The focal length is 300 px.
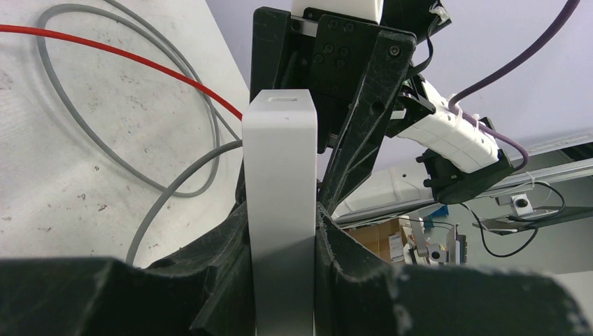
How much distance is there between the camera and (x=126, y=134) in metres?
0.382

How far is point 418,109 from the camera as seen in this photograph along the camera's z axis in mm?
318

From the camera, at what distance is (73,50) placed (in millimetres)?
344

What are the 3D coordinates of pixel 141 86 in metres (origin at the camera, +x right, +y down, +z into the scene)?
(-0.218, -0.121, 0.427)

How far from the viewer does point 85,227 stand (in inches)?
12.03

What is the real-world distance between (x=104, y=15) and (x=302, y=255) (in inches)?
17.82

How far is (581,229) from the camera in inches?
98.86

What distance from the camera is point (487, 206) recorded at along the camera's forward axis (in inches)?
32.89

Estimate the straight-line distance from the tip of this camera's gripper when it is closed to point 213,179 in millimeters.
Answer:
401

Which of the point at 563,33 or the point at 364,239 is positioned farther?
the point at 364,239

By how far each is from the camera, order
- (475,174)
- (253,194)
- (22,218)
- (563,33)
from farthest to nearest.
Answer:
(563,33) > (475,174) > (22,218) > (253,194)

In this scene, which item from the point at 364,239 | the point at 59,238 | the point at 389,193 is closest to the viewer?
the point at 59,238

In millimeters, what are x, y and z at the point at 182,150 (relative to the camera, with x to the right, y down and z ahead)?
(-175, -33, 473)

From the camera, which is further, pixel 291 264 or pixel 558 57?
pixel 558 57

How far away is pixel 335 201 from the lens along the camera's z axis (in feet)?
0.597

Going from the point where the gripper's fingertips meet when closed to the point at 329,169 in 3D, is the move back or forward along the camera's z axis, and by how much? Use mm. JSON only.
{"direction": "forward", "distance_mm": 31}

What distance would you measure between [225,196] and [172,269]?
49.5 cm

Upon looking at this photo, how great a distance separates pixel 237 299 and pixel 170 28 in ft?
1.844

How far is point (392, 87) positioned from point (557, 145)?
36.96 inches

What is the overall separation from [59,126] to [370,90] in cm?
31.5

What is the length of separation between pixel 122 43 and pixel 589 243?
3.366 m

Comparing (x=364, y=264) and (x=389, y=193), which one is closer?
(x=364, y=264)

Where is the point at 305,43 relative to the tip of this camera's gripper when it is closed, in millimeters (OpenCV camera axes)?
(12, -104, 54)

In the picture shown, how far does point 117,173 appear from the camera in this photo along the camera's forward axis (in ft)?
1.169

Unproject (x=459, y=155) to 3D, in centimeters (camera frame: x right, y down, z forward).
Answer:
(22.5, -2.3, 41.0)

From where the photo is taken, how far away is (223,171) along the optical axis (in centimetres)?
56.3

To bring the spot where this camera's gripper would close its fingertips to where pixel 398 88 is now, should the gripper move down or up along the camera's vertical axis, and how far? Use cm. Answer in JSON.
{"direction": "up", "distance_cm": 6.6}
